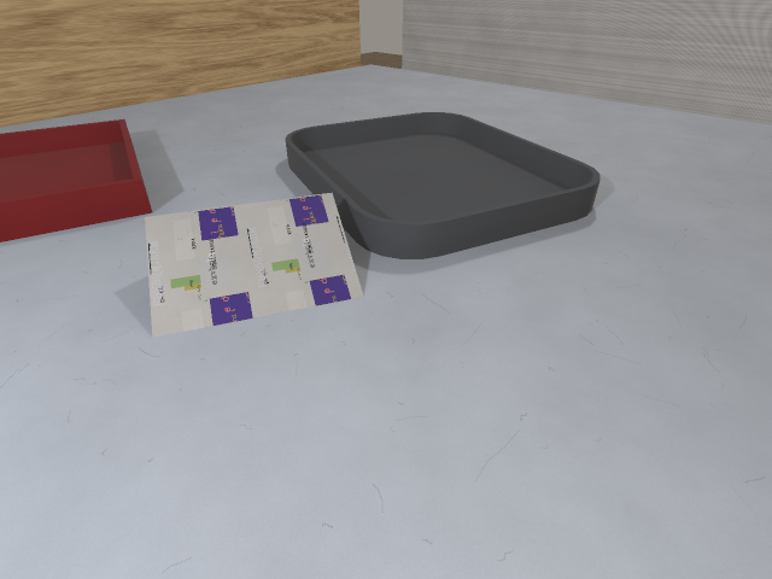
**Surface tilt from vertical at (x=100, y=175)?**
90 deg.

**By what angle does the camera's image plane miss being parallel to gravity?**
35 deg.

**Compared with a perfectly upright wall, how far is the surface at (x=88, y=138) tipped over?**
0 deg.

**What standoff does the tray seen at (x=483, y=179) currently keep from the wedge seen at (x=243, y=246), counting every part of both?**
0.01 metres.

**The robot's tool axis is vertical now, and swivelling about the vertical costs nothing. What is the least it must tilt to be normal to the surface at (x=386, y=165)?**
0 deg.

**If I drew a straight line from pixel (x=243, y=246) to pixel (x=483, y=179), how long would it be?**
0.22 metres.

